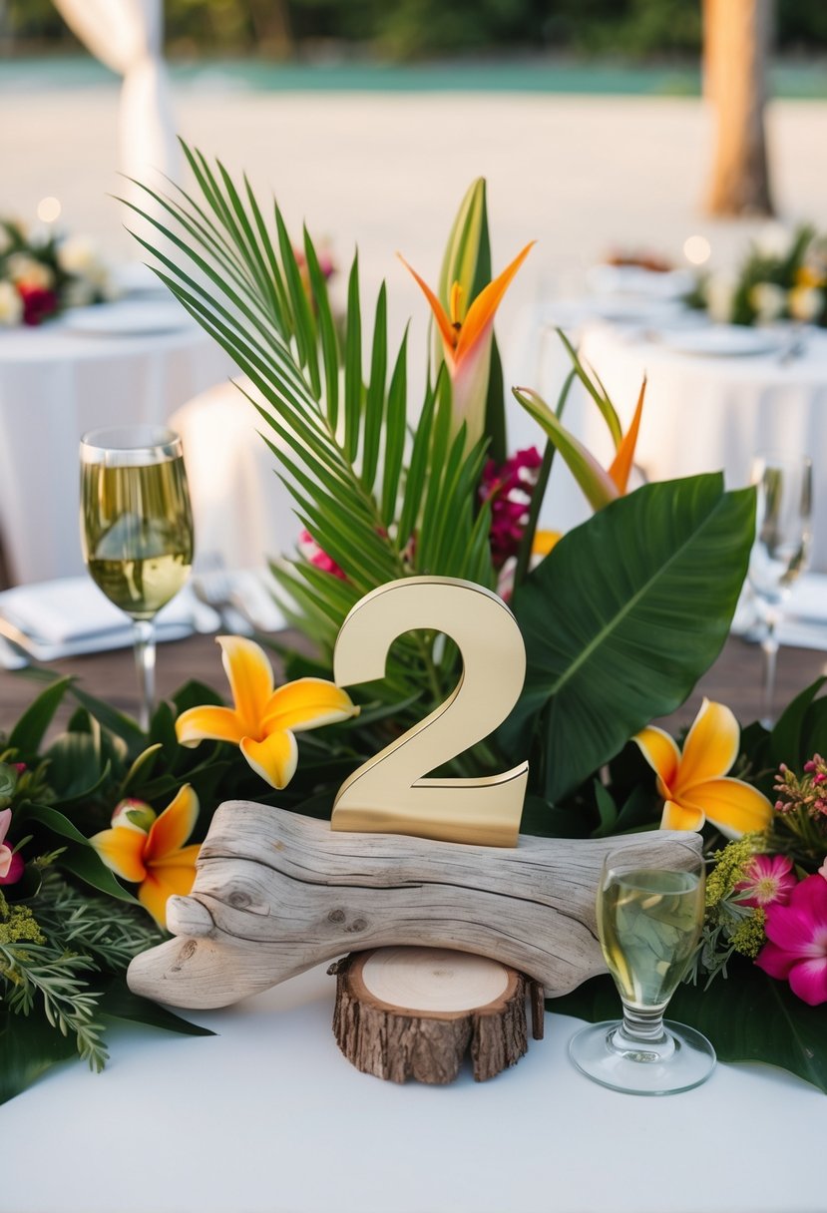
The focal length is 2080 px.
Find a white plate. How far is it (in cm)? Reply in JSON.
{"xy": [127, 318], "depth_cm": 383.6}
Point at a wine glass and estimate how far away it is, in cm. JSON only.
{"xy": [136, 531], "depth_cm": 164.7}
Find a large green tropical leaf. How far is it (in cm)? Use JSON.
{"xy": [627, 619], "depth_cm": 150.9}
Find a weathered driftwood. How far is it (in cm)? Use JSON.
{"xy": [375, 903], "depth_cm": 141.1}
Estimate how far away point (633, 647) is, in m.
1.51
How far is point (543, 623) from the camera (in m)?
1.52
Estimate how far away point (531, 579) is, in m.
1.53
